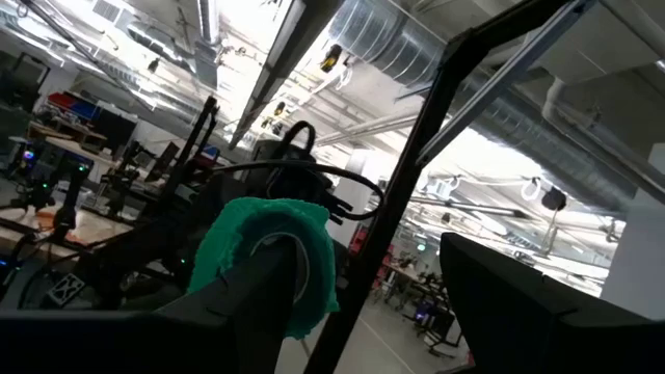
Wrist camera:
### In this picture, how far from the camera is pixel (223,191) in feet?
0.9

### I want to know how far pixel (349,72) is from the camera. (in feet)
10.8

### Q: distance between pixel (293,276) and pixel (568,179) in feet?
11.6

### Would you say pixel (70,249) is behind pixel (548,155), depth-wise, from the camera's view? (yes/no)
No

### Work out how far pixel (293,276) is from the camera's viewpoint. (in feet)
0.3

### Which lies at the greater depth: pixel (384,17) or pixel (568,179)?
pixel (568,179)

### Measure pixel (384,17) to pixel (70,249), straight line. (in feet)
7.2

